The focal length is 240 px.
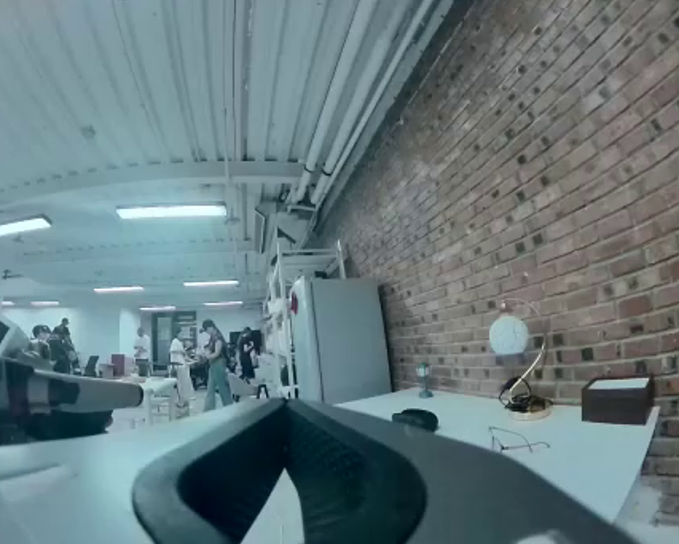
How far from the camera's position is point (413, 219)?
4.808 ft

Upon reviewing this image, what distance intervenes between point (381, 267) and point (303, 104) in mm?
1466

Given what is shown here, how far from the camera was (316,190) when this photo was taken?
232.9cm

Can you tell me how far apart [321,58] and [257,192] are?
5.669ft

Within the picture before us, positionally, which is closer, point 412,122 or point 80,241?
point 412,122

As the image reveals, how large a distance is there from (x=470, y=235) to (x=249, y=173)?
2.042 m

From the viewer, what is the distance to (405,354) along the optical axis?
1555mm

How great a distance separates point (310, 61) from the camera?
140.8 cm

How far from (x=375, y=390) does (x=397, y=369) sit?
0.223 meters

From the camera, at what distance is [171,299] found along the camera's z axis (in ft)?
11.925

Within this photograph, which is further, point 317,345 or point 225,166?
point 225,166

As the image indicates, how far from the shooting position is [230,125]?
5.757ft

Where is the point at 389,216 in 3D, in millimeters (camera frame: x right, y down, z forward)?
(358, -391, 1705)

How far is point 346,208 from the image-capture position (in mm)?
2351

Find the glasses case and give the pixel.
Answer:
(418, 418)

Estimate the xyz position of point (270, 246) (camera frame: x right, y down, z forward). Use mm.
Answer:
(-991, -377, 3362)

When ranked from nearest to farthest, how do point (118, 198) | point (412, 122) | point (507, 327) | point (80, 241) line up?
1. point (507, 327)
2. point (412, 122)
3. point (118, 198)
4. point (80, 241)

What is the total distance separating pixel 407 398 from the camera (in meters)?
1.206
